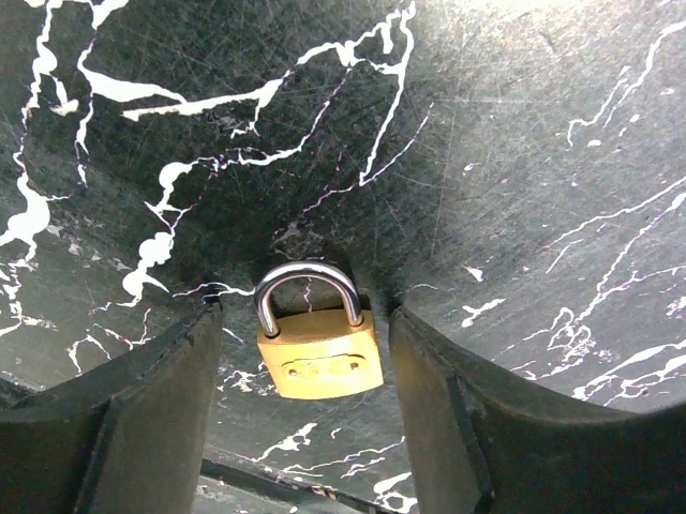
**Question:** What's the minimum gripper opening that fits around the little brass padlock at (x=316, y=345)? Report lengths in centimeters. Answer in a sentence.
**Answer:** The width of the little brass padlock at (x=316, y=345) is 3.6 cm.

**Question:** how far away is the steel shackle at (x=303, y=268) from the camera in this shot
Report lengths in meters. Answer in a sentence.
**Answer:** The steel shackle at (x=303, y=268) has a depth from the camera of 0.134 m.

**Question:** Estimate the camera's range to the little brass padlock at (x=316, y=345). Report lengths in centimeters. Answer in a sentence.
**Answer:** Seen from the camera, the little brass padlock at (x=316, y=345) lies at a depth of 14.2 cm.

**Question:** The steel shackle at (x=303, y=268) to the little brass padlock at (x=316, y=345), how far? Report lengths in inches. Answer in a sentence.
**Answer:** The little brass padlock at (x=316, y=345) lies at a distance from the steel shackle at (x=303, y=268) of about 1.0 in.

